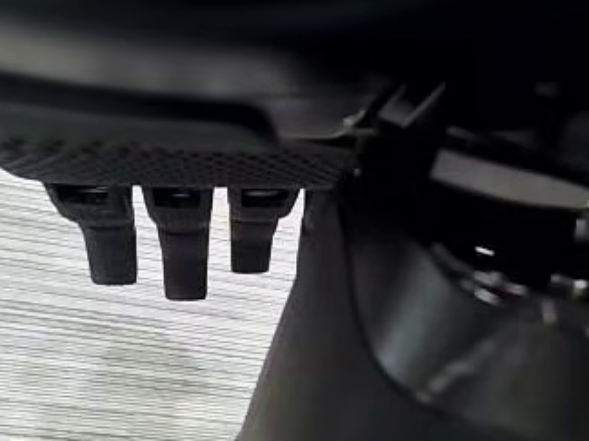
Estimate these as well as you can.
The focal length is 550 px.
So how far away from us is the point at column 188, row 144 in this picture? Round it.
Looks like 3 inches.
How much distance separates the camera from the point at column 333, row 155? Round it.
Maybe 3 inches.
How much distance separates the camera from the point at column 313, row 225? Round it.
It's about 3 inches away.
